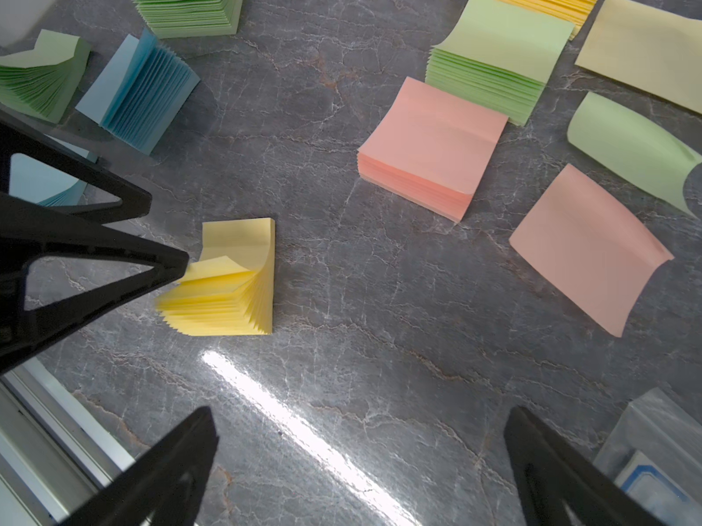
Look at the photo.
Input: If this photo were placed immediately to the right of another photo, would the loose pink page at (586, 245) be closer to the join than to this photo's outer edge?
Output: no
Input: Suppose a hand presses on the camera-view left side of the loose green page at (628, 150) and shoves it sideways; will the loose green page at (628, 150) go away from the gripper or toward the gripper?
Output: away from the gripper
